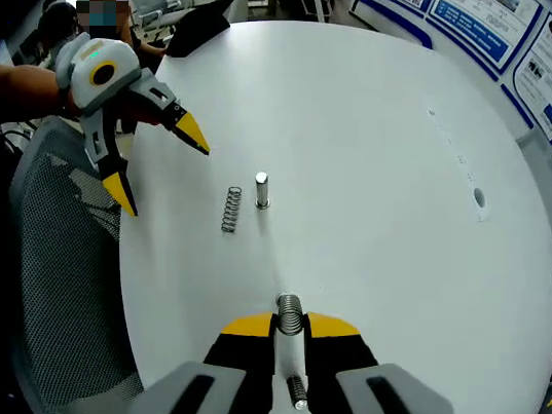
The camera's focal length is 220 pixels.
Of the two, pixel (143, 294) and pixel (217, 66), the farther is pixel (217, 66).
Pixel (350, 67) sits 0.40 m from the camera.
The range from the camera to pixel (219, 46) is 0.42 m.
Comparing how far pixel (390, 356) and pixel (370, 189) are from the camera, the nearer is pixel (390, 356).
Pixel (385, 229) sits 0.25 m from the camera.
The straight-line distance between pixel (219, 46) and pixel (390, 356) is 0.68 m.
